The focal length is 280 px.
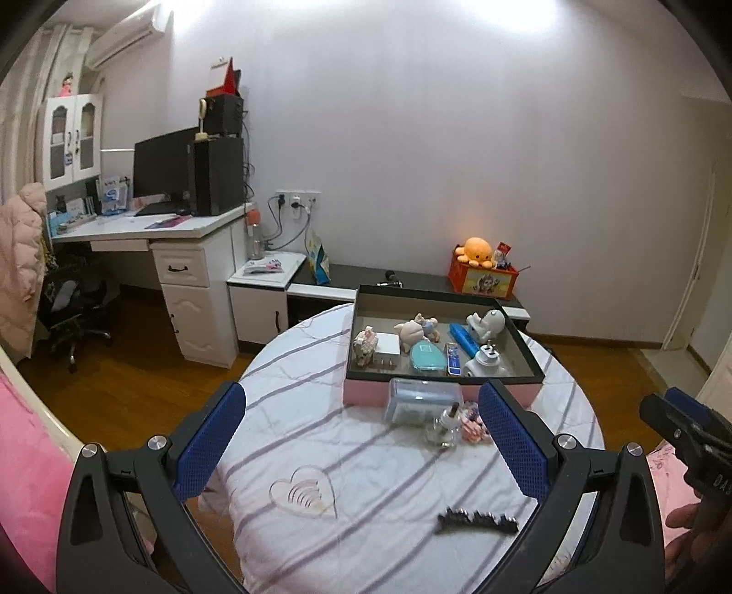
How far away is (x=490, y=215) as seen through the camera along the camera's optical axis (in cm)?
133.8

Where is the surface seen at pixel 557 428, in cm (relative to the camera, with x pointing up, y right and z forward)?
(-18.3, 28.5, 29.9)

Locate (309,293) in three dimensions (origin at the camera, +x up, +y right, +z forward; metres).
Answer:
(0.034, -0.216, 1.226)

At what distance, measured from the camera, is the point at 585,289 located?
4.805 ft

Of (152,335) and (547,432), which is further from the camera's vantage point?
(152,335)

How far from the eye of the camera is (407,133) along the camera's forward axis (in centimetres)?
117.8

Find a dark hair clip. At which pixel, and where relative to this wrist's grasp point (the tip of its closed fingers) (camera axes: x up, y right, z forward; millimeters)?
(478,521), offset (-184, 118, 65)

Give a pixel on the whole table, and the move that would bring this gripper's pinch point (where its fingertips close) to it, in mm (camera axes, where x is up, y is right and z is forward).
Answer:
(320, 457), offset (-135, -42, 141)

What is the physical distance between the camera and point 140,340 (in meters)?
1.362

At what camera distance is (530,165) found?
46.09 inches

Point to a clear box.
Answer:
[422,404]

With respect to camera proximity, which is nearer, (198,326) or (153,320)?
(198,326)

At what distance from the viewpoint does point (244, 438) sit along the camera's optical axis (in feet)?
0.909

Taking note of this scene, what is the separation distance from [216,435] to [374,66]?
1.507 metres

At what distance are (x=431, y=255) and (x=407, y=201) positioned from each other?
32.1 cm

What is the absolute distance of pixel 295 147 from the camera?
4.087 feet

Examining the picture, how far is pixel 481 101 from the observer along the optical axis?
3.430 feet

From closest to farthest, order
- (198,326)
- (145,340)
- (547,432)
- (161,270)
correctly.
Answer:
1. (547,432)
2. (161,270)
3. (198,326)
4. (145,340)

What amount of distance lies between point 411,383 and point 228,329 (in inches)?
46.92

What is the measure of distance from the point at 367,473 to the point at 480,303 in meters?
0.393
